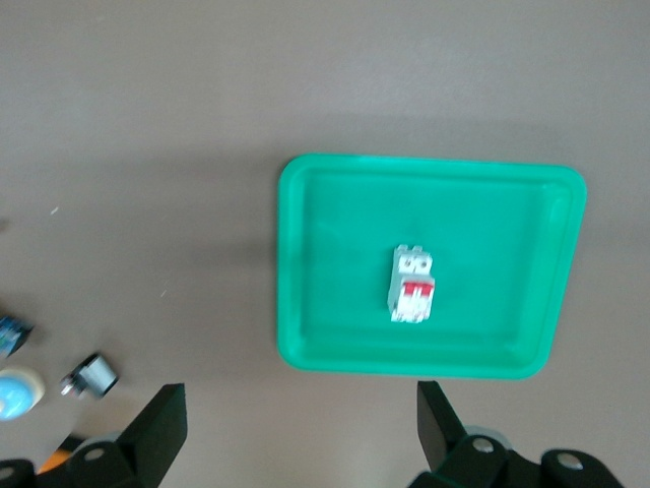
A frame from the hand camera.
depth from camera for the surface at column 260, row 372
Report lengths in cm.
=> Approx. 52.2 cm.
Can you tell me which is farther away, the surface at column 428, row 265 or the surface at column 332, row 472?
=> The surface at column 332, row 472.
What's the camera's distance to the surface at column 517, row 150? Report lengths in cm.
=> Approx. 43.2 cm.
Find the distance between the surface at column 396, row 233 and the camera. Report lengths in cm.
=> Approx. 46.3 cm.
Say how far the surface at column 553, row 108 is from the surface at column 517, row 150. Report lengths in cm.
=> Approx. 5.5 cm.
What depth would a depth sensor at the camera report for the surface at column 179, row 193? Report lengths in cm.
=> Approx. 45.4 cm.
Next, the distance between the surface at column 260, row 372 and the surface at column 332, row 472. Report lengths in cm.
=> Approx. 19.4 cm.
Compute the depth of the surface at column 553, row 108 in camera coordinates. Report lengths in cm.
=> Approx. 41.8 cm.
